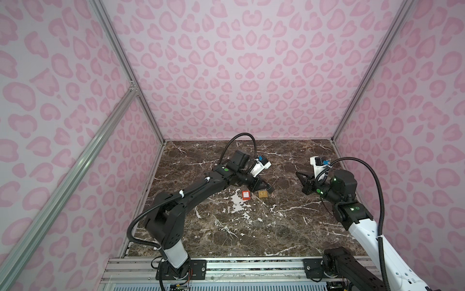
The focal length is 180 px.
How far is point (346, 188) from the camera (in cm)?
54.8
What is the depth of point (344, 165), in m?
1.16
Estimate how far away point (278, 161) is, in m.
1.12
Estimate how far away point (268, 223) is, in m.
0.87
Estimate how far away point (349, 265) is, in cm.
59.1
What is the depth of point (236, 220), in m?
0.88
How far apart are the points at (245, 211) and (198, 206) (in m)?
0.24
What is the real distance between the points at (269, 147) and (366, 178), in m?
0.56
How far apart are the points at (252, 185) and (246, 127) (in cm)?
55.8
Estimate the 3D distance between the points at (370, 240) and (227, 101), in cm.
88.9
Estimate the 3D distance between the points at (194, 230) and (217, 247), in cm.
13.3
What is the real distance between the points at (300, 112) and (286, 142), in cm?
21.7
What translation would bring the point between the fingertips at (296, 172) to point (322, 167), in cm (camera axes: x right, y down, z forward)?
5.7, -3.0, -11.5
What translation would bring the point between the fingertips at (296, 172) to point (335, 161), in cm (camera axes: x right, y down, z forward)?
9.3, -5.3, -13.5
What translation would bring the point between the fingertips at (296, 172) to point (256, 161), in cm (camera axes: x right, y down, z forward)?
-17.3, -4.7, -4.3
